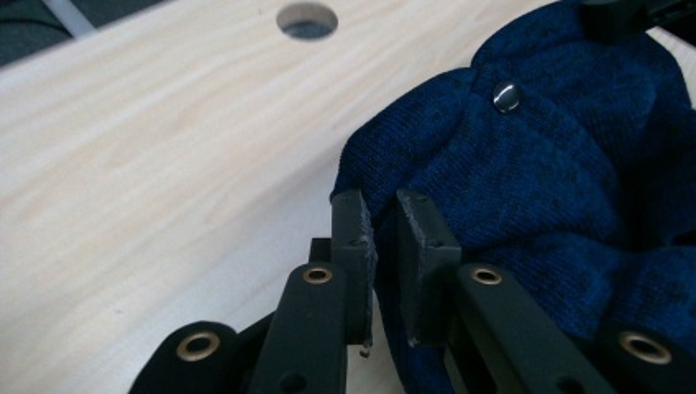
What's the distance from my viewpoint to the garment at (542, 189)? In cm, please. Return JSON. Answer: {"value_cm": 10.0}
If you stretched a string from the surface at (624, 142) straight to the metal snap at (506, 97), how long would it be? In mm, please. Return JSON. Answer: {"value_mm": 48}
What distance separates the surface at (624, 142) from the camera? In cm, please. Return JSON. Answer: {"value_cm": 12.0}
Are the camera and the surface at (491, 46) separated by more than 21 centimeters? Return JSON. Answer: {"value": false}
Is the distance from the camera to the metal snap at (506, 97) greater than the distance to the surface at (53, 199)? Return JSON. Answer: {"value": false}
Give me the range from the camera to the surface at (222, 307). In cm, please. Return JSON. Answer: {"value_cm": 18.0}
